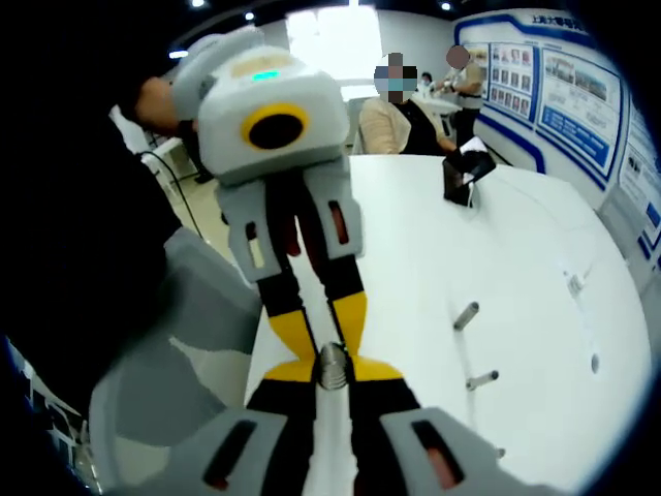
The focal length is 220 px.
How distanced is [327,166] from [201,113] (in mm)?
77

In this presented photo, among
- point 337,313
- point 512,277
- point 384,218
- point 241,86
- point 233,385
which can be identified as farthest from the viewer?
point 384,218

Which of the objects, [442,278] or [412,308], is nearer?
[412,308]

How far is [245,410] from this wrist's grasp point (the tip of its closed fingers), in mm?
81

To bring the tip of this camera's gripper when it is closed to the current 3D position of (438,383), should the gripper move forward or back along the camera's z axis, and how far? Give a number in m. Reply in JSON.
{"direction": "forward", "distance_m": 0.077}

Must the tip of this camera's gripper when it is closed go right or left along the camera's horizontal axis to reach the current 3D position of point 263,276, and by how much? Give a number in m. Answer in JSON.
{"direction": "left", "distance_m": 0.043}

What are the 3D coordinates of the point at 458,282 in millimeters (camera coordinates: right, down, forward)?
(189, 41, 291)

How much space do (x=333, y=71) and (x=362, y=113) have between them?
3398 millimetres

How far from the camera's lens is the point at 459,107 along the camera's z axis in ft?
4.413

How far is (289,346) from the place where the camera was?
11.6 centimetres

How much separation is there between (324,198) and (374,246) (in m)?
0.249

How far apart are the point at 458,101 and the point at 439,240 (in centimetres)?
209.2

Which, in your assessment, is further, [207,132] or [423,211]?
[423,211]

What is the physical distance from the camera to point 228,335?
0.265 metres

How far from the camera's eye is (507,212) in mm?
384

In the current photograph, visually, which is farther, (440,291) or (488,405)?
(440,291)

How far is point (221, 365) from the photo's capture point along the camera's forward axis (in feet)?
0.783

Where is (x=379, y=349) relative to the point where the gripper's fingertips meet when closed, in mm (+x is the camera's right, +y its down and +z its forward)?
(51, 52, 118)

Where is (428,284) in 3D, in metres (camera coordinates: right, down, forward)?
(0.138, 0.042, 0.296)

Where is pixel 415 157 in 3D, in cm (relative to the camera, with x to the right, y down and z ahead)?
(25.0, -30.2, 58.5)

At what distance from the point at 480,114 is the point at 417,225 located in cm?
365.6

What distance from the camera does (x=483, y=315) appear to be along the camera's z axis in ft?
0.814

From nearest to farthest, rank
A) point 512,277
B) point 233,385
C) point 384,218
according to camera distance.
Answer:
1. point 233,385
2. point 512,277
3. point 384,218

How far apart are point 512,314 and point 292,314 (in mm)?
322

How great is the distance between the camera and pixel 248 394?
21.7 centimetres

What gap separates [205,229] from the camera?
5.926 feet

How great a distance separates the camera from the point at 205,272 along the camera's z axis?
0.249 meters
